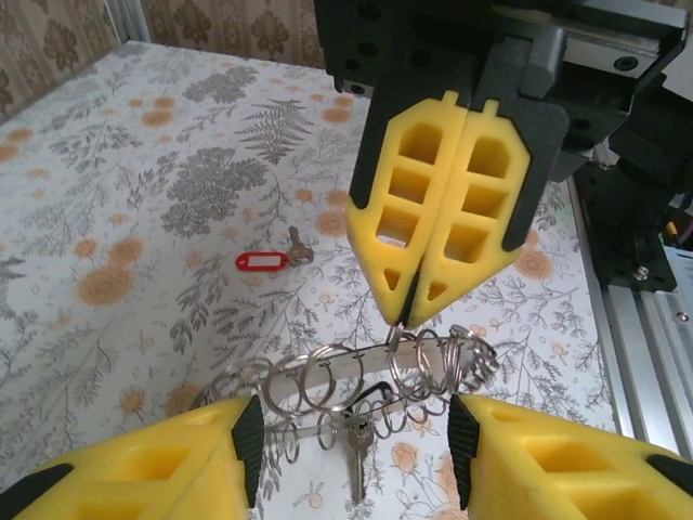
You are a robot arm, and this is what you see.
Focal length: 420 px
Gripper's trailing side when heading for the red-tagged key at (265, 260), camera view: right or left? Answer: Right.
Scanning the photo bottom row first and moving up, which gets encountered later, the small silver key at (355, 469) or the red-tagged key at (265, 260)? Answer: The red-tagged key.
